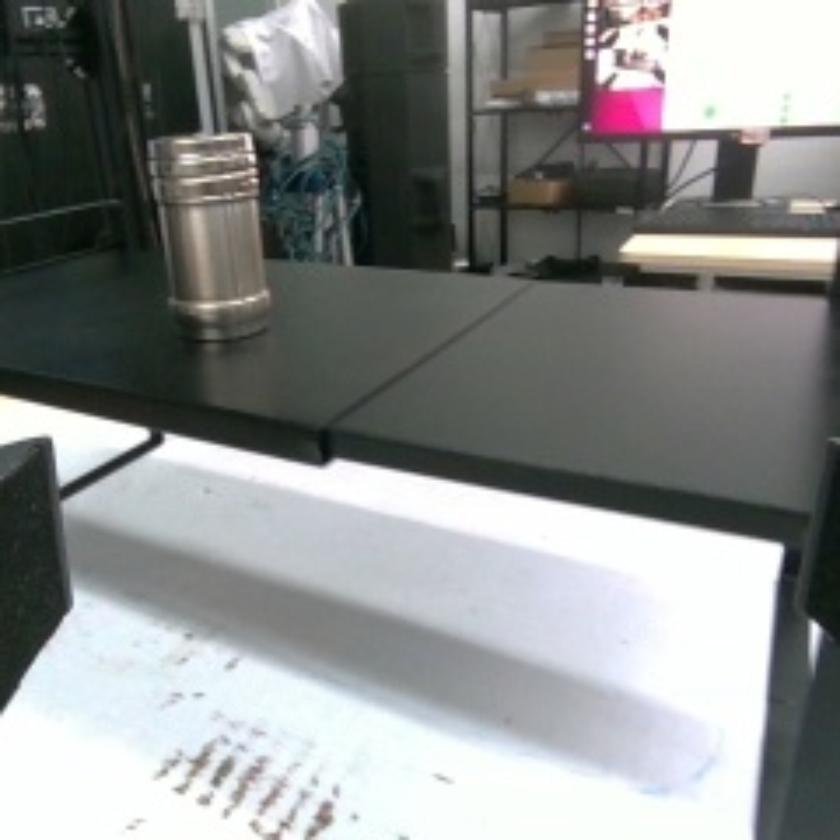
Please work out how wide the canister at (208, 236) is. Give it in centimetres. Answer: roughly 3.9 cm
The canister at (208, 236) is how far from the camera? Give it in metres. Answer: roughly 0.295 m
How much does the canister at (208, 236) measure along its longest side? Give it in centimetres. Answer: roughly 7.8 cm
